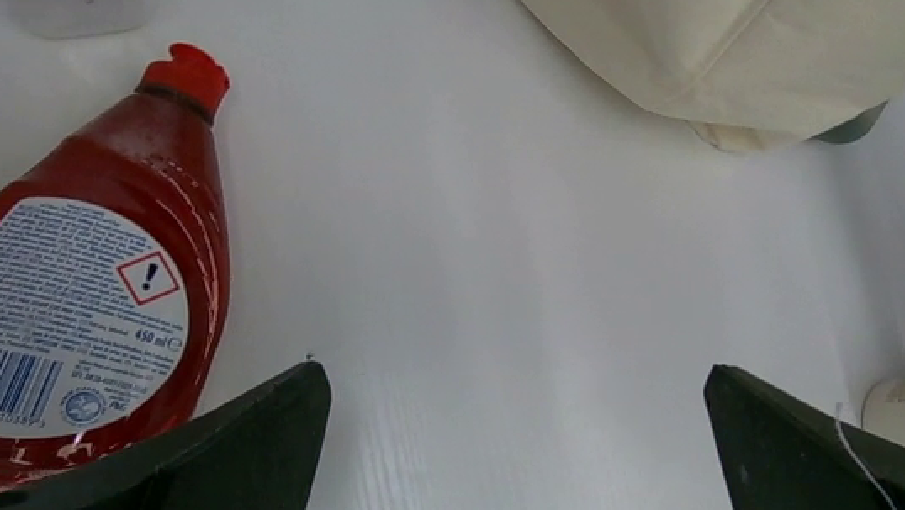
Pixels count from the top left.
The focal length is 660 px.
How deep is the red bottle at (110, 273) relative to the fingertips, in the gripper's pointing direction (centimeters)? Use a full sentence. The along-axis distance from the fingertips to the red bottle at (110, 273) works out to 7.2 centimeters.
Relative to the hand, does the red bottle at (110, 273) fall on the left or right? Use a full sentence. To line up with the red bottle at (110, 273), the gripper must shift left.
